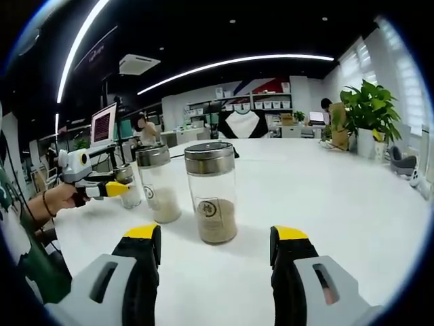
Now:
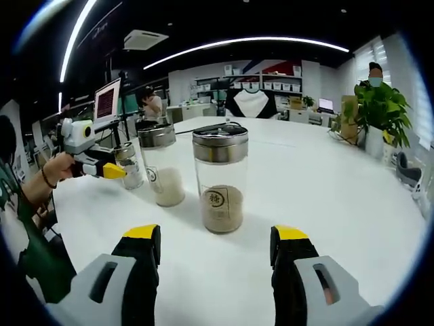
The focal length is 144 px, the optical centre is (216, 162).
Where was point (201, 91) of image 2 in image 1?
[194, 115]
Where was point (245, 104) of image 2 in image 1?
[237, 126]
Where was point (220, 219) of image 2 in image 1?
[214, 229]
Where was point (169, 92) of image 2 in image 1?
[163, 117]
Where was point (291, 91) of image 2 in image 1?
[281, 108]
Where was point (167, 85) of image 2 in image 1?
[161, 110]
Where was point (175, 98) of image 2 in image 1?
[170, 124]
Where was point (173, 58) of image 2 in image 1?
[166, 83]
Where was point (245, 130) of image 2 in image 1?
[230, 145]
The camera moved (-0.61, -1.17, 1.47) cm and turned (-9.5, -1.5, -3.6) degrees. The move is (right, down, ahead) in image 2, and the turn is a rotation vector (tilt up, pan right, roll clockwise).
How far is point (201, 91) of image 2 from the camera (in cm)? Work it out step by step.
In image 1: (194, 115)
Lens distortion: too large to triangulate
Estimated depth ≈ 517.6 cm
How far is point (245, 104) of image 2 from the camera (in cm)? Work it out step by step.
In image 1: (237, 126)
Lens distortion: small
Corrected for the turn = (237, 126) rotated by (9.5, 1.5, 3.6) degrees = (245, 101)
Disparity in y = 101 − 104 = -3 px, too small to triangulate
Estimated depth ≈ 120.0 cm
